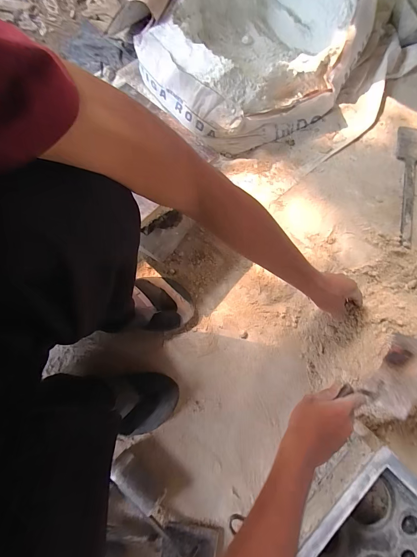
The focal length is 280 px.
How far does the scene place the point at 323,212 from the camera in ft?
1.95

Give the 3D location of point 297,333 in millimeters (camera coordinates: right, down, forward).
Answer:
(188, 110, 553)

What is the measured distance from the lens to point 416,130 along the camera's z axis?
59.9 centimetres

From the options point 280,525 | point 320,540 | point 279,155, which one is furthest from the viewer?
point 279,155

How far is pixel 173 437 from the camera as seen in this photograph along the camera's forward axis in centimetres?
55.0

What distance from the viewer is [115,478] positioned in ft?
1.70

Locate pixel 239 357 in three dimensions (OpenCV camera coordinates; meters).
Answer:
(0.070, 0.156, 0.565)

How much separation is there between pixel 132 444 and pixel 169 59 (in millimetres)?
785

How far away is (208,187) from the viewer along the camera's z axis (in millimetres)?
275

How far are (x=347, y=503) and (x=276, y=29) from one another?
101.6cm

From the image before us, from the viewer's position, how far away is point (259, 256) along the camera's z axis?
38.3cm

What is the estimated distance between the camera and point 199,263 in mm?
613

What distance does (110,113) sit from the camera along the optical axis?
19.6 cm

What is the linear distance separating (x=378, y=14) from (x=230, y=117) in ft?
1.79

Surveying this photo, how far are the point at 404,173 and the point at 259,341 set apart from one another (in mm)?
516

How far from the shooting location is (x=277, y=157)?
643 millimetres

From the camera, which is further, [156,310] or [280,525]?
[156,310]

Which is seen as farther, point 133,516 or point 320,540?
point 133,516

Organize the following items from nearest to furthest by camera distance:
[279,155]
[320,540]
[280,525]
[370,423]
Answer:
[280,525] → [320,540] → [370,423] → [279,155]

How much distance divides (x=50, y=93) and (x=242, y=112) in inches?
20.91

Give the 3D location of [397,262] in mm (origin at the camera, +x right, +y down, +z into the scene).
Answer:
(406, -37, 536)

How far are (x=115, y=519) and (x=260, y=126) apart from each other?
0.83 metres

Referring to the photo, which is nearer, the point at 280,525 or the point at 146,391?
the point at 280,525
